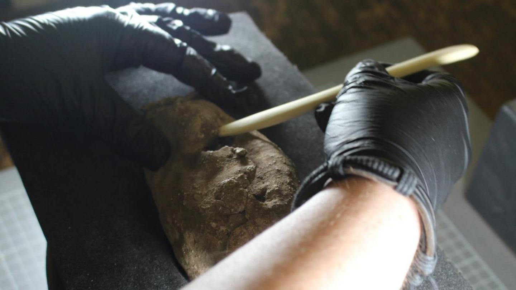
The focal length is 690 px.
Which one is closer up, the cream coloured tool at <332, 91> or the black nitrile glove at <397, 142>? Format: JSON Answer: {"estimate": "black nitrile glove"}
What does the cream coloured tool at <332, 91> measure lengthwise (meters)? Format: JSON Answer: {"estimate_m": 0.182}
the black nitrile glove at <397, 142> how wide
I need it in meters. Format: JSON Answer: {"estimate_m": 0.109}
